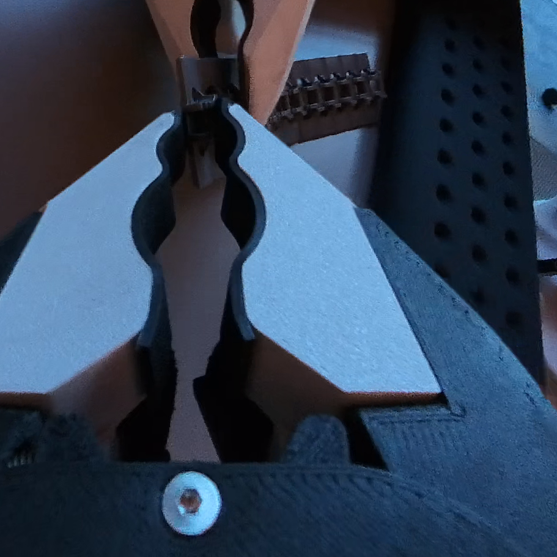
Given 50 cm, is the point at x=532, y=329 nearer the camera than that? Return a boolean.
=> True
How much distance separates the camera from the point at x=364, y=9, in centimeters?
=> 28.7 cm
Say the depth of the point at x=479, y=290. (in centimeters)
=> 24.4 cm
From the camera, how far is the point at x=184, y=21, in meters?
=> 0.143 m
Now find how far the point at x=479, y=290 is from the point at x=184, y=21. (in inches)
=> 6.9 in
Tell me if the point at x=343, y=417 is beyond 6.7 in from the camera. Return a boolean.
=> False
